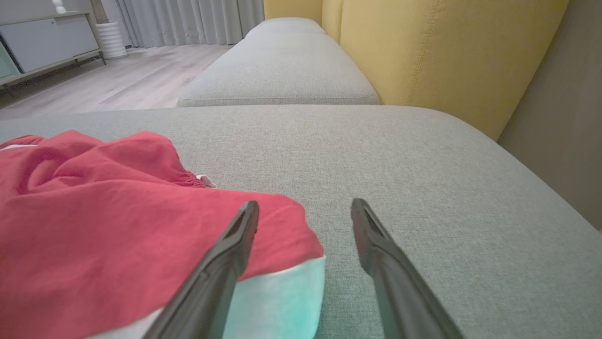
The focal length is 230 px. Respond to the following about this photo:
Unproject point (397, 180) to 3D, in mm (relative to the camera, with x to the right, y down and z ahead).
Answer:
(103, -9, 249)

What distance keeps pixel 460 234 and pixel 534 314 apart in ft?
0.232

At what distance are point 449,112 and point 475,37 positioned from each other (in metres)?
0.156

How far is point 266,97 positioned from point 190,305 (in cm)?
58.2

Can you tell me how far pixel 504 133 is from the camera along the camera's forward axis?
59.3 centimetres

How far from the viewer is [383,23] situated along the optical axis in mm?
649

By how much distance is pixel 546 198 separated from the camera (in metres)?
0.242

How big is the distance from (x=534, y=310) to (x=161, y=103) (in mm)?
1804

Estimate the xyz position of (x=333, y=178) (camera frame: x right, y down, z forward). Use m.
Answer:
(0.034, -0.010, 0.246)

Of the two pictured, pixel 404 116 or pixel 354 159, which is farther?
pixel 404 116

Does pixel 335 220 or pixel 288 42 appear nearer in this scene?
pixel 335 220

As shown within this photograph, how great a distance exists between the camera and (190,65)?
2248 millimetres

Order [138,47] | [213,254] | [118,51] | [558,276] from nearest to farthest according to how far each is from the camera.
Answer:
[213,254]
[558,276]
[118,51]
[138,47]

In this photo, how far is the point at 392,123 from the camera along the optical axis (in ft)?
1.192

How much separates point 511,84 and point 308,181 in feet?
1.915

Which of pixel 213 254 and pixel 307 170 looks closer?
pixel 213 254

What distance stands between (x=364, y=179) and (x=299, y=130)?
128 millimetres

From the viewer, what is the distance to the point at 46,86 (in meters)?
1.858

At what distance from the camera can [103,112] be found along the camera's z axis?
401mm

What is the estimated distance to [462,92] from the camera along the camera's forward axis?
519mm

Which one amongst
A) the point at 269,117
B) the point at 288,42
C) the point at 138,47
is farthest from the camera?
the point at 138,47

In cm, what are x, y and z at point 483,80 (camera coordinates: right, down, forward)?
(40.4, -23.9, 49.9)

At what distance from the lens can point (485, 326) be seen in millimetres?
146
